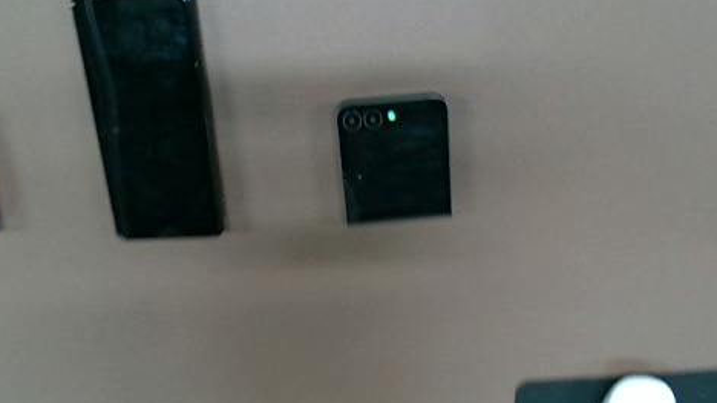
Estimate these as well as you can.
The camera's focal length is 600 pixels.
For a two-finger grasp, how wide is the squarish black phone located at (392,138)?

Just about 69 millimetres.

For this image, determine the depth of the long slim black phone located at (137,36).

Maybe 354 millimetres.

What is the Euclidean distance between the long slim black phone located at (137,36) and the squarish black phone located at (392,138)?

I get 167 millimetres.

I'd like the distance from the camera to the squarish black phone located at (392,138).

Roughly 380 millimetres from the viewpoint.

